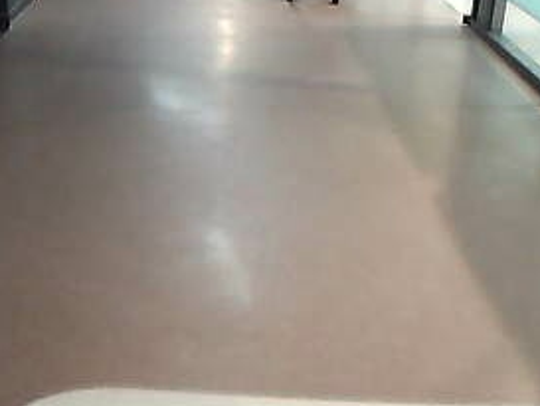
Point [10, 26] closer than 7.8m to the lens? yes
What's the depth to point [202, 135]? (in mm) approx. 2728mm
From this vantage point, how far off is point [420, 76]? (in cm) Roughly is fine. approx. 347cm
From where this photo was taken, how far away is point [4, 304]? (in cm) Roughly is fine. approx. 181cm
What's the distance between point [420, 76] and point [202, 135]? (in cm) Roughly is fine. approx. 112cm
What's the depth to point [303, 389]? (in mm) approx. 1585mm
